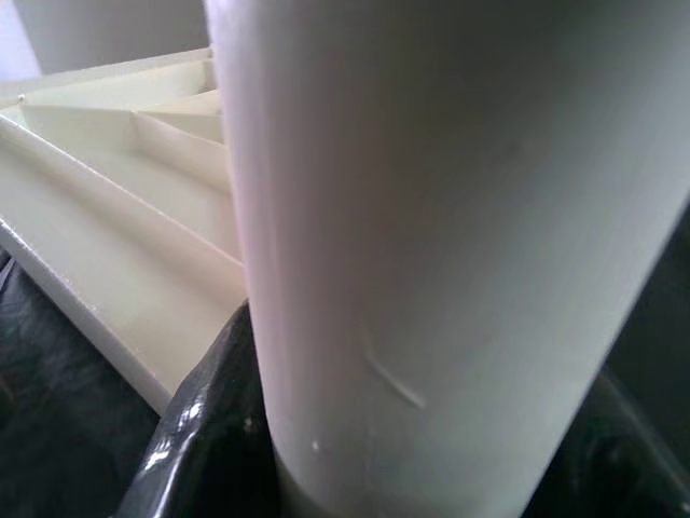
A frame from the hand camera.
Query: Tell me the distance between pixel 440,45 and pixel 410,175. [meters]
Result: Best guess: 0.013 meters.
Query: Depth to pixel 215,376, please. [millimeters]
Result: It's roughly 61 millimeters from the lens.
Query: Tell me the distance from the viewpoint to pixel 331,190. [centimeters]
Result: The camera is 5.0 centimeters from pixel 331,190.
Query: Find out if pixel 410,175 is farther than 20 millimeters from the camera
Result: yes
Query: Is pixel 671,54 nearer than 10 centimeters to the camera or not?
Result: yes
